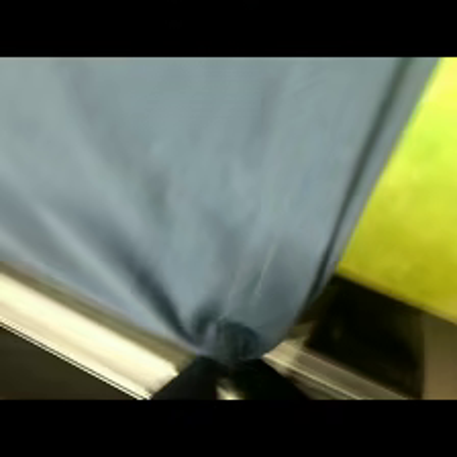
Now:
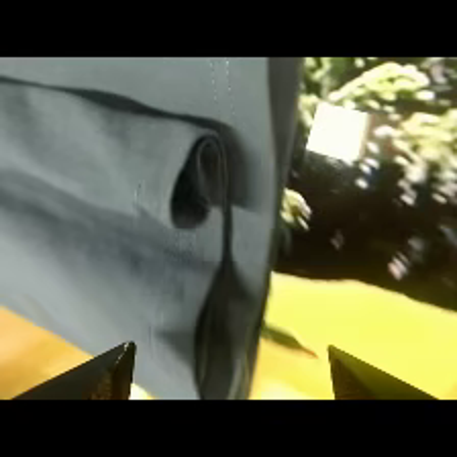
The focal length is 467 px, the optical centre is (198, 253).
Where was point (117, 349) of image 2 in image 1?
on the gripper
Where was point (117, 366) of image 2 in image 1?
on the gripper
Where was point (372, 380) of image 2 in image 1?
on the gripper
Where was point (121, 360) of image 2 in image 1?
on the gripper
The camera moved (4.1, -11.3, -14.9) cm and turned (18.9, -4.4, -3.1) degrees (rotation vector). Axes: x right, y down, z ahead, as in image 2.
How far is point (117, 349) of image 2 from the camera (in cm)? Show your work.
Same point in image 1: it moves with the camera, so can't triangulate
Estimated depth ≈ 18.2 cm
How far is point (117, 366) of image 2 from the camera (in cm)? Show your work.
Same point in image 1: it moves with the camera, so can't triangulate
Estimated depth ≈ 17.0 cm
